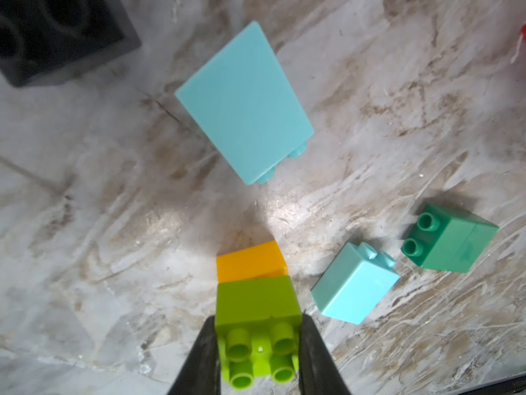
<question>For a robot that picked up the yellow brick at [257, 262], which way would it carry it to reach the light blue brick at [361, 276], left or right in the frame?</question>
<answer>right</answer>
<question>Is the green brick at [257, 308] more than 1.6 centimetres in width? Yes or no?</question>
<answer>yes</answer>
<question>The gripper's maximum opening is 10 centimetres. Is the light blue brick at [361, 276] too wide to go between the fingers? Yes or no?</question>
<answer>no</answer>
